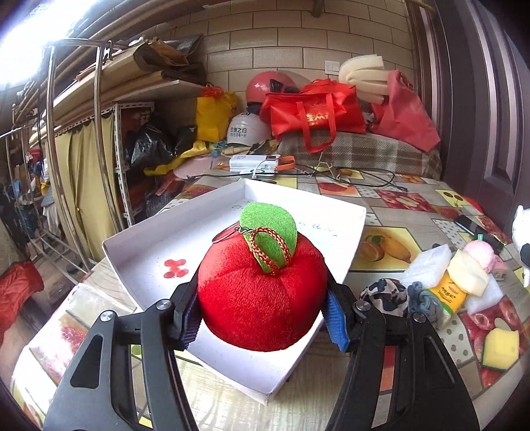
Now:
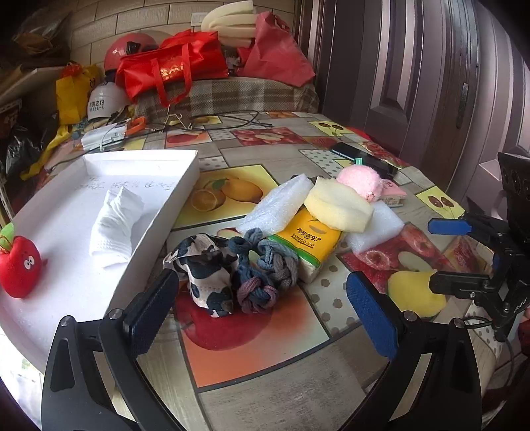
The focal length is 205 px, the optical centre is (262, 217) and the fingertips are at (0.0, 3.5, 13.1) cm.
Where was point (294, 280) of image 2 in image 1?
[438, 324]
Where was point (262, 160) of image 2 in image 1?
[406, 224]
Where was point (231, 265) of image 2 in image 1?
[400, 305]
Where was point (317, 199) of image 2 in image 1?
[457, 266]
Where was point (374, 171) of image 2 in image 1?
[491, 247]
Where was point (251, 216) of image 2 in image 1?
[413, 272]
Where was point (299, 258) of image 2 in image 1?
[442, 309]
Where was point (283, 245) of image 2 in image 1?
[435, 297]
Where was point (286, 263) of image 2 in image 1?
[436, 311]
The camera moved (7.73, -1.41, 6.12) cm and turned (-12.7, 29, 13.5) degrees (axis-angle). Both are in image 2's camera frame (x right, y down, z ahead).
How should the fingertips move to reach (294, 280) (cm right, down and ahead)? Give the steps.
In image 1: (438, 324)
Lens distortion: too large to triangulate
Depth ≈ 14.2 cm
Right of the camera ≈ 2.3 cm
Down from the camera ≈ 4.6 cm
Offset = (right, down, depth) - fingertips = (2.3, 4.6, 14.2) - (0.0, 3.5, 13.1) = (2.3, 1.1, 1.1) cm
Would the fingertips close on that exact spot? maybe
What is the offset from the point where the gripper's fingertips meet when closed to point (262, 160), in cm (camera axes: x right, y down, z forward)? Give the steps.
In image 1: (406, 224)
Lens distortion: too large to triangulate
Depth ≈ 34.8 cm
Right of the camera ≈ 0.1 cm
Down from the camera ≈ -9.9 cm
Offset = (right, down, depth) - fingertips = (0.1, -9.9, 34.8) - (0.0, 3.5, 13.1) = (0.1, -13.4, 21.7) cm
Would the fingertips close on that exact spot? no
